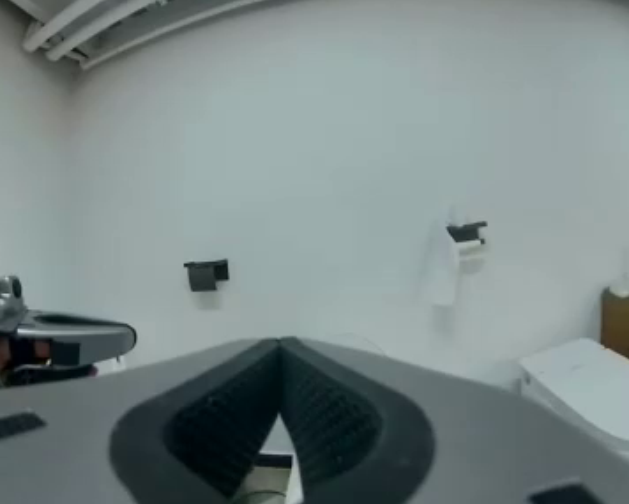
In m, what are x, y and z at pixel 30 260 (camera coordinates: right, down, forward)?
(-1.629, 0.128, 1.063)

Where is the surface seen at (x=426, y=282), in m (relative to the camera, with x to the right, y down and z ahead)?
(0.484, 0.136, 1.145)

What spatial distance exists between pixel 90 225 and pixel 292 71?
1.497 meters

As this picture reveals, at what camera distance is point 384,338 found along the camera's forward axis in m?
1.170

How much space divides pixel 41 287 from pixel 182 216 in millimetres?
1037

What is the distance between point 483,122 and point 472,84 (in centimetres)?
21.2

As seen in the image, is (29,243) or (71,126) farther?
(71,126)

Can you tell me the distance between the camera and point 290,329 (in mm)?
1204

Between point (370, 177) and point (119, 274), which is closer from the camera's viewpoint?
point (370, 177)

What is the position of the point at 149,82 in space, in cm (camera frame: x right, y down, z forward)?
(-100.1, -102.1, 122.5)

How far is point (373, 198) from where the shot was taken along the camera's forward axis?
1.147 metres

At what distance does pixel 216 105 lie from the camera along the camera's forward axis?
1.192 m

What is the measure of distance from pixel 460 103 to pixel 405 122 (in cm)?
30.5

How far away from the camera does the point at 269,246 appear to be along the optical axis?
1.196m

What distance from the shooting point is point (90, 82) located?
1.269 m

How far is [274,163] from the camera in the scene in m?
1.178

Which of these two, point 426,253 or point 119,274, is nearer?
point 426,253

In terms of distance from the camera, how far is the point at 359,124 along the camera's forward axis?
3.728 feet

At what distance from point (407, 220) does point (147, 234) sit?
1.296 meters

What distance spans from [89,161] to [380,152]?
5.759ft

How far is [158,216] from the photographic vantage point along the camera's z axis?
1245 millimetres
